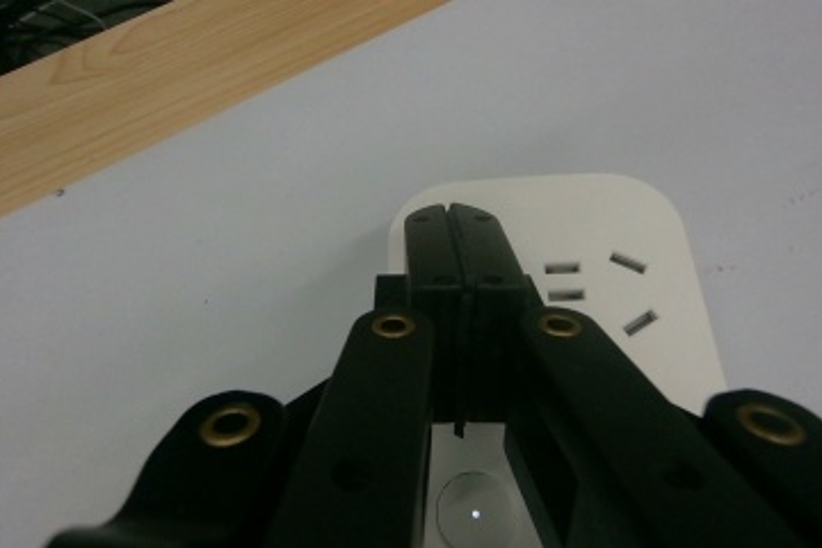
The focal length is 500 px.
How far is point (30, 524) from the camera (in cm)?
12.9
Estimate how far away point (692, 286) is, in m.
0.108
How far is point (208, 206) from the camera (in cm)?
16.5
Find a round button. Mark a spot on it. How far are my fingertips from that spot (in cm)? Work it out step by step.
Where the fingertips would meet: at (435, 252), depth ≈ 10.8 cm
Round button: at (473, 514), depth ≈ 8.5 cm
Ahead = object depth - fingertip depth = 8.5 - 10.8 = -2.3 cm
Right of the fingertips ≈ 0.6 cm
Down from the fingertips ≈ 4.6 cm
Straight-line distance = √(ahead² + right² + down²) = √((-2.3)² + 0.6² + 4.6²) = 5.2 cm
